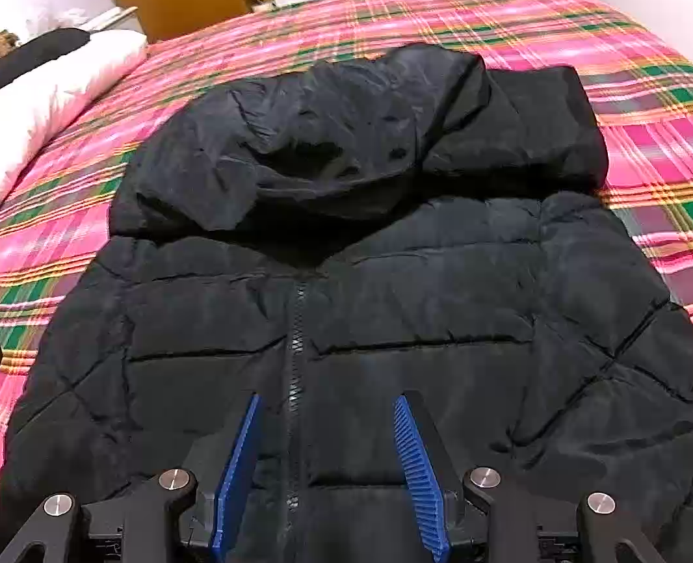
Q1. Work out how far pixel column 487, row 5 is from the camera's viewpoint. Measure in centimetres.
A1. 71.0

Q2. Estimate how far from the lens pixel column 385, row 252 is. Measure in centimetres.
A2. 26.7

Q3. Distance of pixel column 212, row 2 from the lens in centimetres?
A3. 189.1

